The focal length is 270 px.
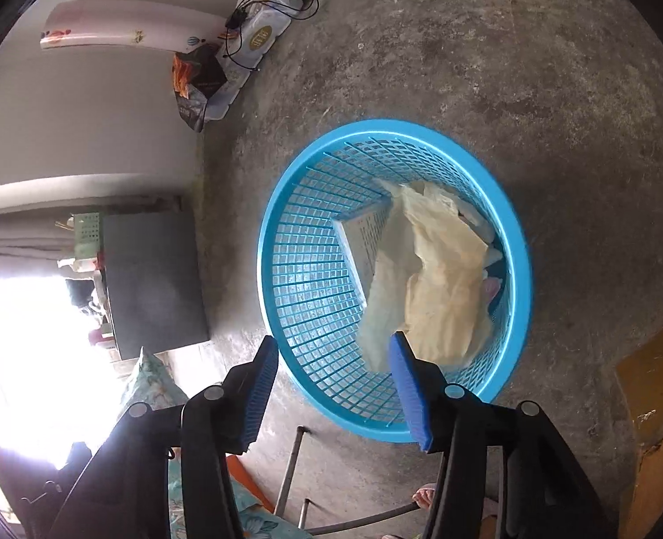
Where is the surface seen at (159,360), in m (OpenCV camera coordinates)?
(-0.435, 0.227, 0.557)

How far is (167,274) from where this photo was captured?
93.3 centimetres

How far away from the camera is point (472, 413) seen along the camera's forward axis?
0.065 metres

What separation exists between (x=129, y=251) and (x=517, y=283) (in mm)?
1123

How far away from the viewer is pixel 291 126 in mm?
545

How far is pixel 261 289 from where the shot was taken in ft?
0.909

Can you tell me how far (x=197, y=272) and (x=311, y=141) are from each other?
2.566 ft

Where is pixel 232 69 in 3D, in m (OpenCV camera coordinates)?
(-0.295, -0.597, 0.604)

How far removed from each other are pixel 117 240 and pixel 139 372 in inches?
24.06

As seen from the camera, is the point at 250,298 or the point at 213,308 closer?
the point at 250,298

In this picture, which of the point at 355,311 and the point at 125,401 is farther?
the point at 125,401

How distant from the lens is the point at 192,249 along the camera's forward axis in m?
1.022

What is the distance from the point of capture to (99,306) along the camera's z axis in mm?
809

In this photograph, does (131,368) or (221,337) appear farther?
(131,368)

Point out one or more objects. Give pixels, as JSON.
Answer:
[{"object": "box", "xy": [360, 244]}, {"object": "tan paper", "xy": [440, 284]}]

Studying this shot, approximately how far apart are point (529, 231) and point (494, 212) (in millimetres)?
221

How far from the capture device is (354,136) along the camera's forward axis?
0.173 m

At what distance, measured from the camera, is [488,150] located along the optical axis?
28.3cm
